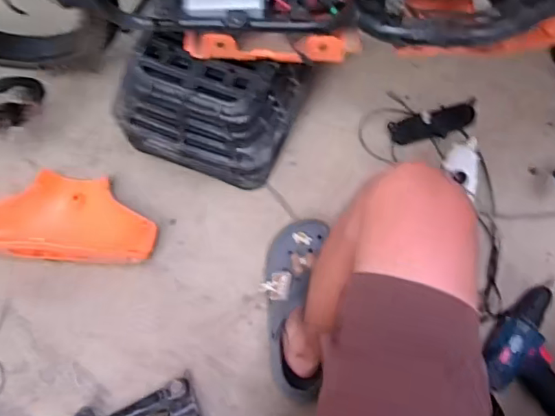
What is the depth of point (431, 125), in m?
0.93
